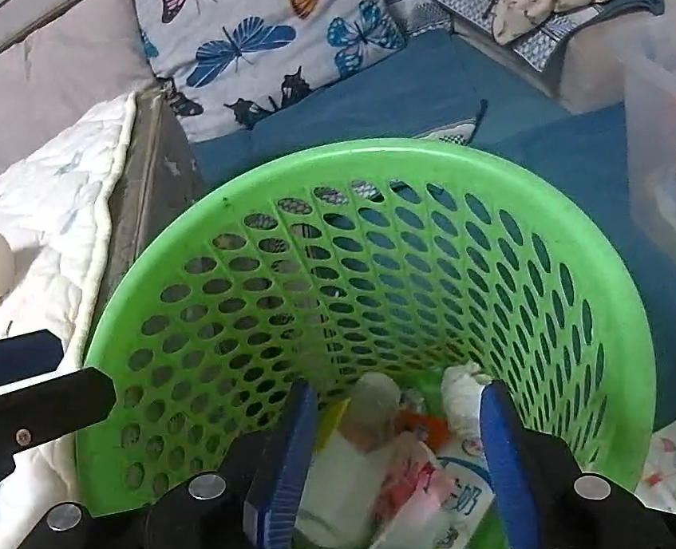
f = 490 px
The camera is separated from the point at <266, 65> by 104.4cm.
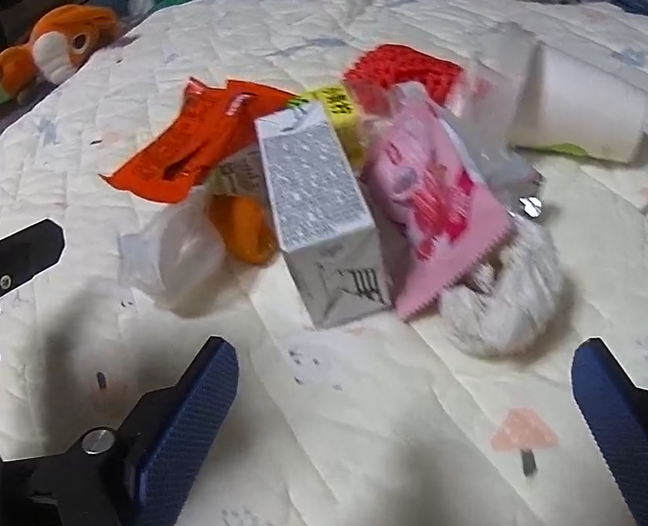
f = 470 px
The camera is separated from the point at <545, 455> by 17.2cm.
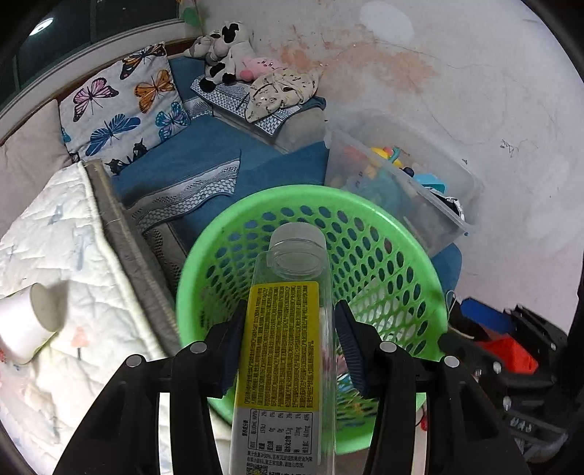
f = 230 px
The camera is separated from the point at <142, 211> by 58.9cm.
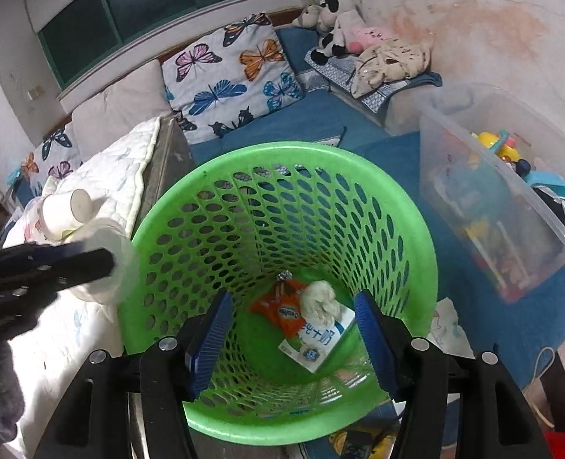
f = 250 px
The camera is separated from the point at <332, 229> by 31.5cm.
